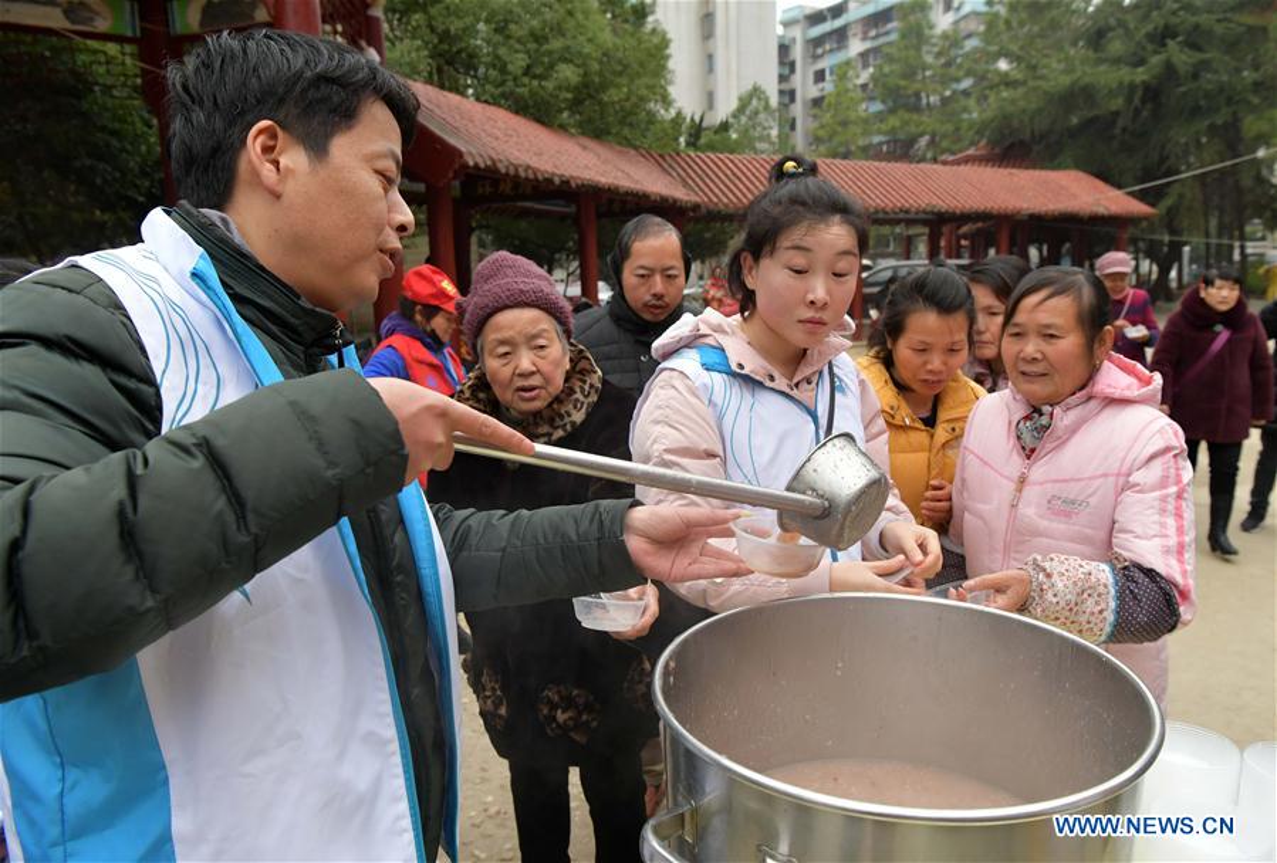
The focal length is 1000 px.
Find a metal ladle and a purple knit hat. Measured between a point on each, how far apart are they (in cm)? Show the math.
Metal ladle: pixel (803, 504), depth: about 110.1 cm
Purple knit hat: pixel (510, 293), depth: about 183.8 cm
Offset in the image plane: about 53.4 cm
Depth offset = 183.8 - 110.1 = 73.7 cm
Total distance = sqrt(offset in the image plane^2 + depth offset^2) = sqrt(53.4^2 + 73.7^2) = 91.0 cm
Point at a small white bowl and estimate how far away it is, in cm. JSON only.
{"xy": [774, 548], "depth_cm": 113.4}
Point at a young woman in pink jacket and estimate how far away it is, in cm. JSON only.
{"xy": [776, 382], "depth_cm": 145.9}
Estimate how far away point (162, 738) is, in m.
0.876
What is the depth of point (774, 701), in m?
1.247
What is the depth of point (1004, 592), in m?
1.355
